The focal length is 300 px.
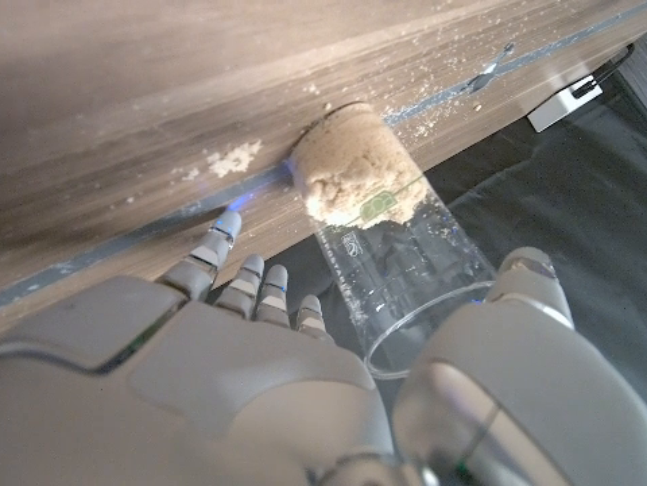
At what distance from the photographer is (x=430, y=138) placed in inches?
13.87

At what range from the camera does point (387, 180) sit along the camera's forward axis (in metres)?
0.151

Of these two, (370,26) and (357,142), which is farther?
(357,142)

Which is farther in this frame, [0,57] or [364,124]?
[364,124]

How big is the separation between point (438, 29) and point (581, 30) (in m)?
0.274

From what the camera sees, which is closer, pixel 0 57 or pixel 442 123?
pixel 0 57

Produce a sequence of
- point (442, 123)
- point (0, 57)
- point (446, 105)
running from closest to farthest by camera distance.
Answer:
point (0, 57) → point (446, 105) → point (442, 123)

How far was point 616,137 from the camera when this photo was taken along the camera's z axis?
74.9cm

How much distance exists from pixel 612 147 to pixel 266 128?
0.936m

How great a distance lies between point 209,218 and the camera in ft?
0.630

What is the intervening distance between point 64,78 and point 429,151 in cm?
41.9

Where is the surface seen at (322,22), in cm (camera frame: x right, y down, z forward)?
(0.0, -6.8, 10.3)

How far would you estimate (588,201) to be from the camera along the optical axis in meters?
0.665

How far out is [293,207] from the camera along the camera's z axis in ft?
0.915

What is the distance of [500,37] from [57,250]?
27.6cm

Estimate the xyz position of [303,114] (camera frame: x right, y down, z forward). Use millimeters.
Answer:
(-10, -57, 146)

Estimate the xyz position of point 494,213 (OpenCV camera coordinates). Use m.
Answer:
(0.328, -0.051, 0.591)

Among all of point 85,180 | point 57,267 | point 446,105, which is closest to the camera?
point 85,180

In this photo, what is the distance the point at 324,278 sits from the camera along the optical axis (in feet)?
1.533

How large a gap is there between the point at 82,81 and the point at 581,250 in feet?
2.623

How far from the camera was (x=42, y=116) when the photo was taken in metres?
0.075

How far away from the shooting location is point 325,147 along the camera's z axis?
0.156 metres

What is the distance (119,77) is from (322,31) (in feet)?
0.218
